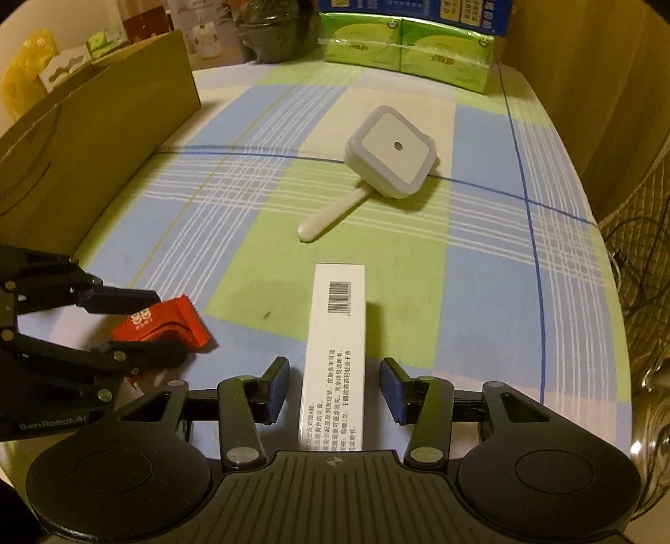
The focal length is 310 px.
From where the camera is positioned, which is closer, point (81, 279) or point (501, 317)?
point (81, 279)

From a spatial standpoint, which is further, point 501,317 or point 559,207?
point 559,207

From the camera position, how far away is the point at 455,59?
32.5 centimetres

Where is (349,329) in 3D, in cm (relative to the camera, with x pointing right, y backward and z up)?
(0.6, -13.0, -1.6)

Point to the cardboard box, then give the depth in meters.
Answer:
(96, 126), 0.210 meters

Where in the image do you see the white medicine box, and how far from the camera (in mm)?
(335,335), 129 mm

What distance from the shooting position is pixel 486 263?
207mm

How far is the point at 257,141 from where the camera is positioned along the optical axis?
0.299 meters

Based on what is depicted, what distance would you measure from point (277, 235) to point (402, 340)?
118 mm

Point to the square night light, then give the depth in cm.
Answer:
[392,150], 21.7 cm

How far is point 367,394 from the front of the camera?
0.164 meters

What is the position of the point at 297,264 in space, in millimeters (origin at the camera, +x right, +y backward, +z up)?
(-25, -213, 17)

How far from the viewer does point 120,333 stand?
157mm

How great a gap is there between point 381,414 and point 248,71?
1.771 feet

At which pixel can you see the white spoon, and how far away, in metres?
(331,216), 0.229 metres

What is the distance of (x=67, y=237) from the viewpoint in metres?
0.219

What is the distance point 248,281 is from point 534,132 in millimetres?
383

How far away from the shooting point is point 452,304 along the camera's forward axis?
0.192 meters

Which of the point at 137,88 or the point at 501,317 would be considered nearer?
the point at 501,317

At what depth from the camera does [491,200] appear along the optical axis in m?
0.240

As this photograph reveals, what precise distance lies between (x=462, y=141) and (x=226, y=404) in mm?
326
